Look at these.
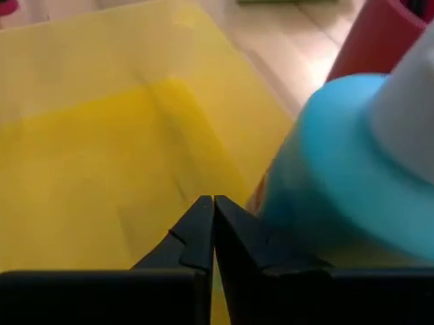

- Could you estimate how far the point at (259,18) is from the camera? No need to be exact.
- 13 in
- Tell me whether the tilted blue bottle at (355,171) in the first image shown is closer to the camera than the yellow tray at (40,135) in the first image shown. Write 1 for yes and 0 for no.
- 1
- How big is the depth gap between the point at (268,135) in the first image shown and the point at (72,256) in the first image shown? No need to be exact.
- 3 in
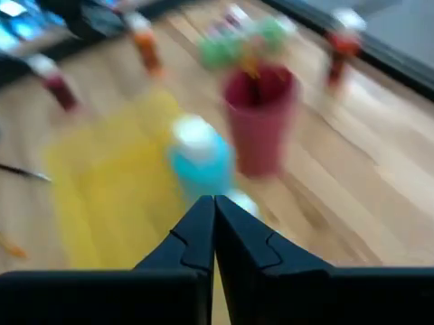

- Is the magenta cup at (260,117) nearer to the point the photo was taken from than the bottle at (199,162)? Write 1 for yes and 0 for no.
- 0
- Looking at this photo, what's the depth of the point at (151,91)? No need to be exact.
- 20 in
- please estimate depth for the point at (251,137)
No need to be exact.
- 12 in
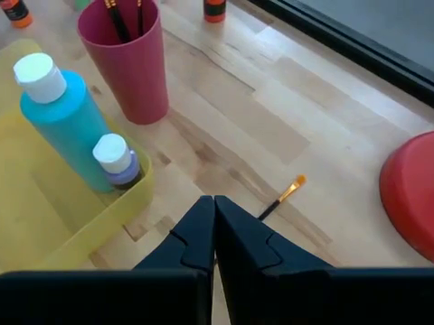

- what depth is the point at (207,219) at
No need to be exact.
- 3 in
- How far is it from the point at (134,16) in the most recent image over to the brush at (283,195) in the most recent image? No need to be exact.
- 9 in
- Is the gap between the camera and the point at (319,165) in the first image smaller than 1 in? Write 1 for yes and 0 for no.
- 0
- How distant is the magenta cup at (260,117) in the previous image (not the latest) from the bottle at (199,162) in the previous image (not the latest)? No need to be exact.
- 3 in
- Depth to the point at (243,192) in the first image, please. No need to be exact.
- 8 in
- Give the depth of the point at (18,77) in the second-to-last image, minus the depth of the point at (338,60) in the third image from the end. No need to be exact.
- 16 in
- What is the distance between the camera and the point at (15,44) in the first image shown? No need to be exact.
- 7 in
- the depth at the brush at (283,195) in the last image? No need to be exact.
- 12 in
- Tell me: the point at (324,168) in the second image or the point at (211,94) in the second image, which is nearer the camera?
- the point at (324,168) in the second image
